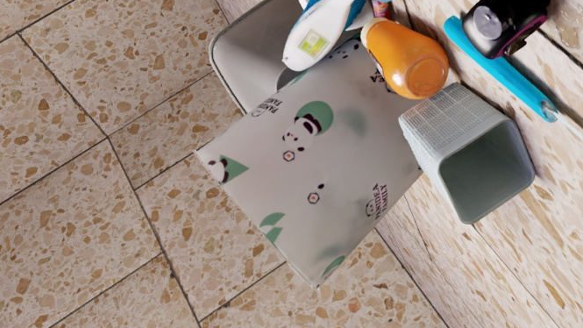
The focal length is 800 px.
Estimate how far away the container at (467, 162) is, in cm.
81.4
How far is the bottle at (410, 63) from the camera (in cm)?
87.0
